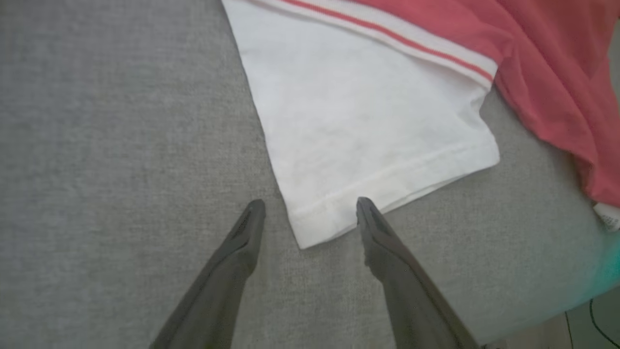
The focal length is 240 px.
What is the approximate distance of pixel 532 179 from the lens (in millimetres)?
163

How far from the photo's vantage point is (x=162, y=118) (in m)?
0.094

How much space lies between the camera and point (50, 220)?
0.079 meters

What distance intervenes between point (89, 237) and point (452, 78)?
0.189m

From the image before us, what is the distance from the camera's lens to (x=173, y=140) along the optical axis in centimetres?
9.4

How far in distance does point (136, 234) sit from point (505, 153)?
0.212 m

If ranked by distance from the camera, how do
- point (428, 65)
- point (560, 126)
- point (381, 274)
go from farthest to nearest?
point (560, 126) > point (428, 65) > point (381, 274)

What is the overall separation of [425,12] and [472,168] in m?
0.093

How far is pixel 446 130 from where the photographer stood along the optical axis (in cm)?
13.2

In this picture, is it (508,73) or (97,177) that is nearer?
(97,177)

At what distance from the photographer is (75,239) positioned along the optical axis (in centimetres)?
8.1

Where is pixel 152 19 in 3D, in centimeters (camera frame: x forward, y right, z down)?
(9.8, -6.8, -7.1)

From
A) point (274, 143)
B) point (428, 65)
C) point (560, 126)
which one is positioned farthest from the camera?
point (560, 126)

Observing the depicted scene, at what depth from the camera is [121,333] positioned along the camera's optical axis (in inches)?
3.28

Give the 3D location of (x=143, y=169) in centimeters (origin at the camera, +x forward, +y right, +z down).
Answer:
(9.0, -6.4, -0.6)

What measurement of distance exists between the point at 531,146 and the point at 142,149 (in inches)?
9.42

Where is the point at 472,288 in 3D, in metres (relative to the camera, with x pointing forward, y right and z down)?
(0.138, 0.097, 0.062)

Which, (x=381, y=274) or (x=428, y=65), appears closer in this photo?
(x=381, y=274)

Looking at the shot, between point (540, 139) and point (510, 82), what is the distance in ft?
0.179

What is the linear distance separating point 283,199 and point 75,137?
0.269 ft

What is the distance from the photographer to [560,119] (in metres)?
0.163

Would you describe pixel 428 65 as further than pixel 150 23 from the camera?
Yes

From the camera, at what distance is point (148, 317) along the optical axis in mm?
86
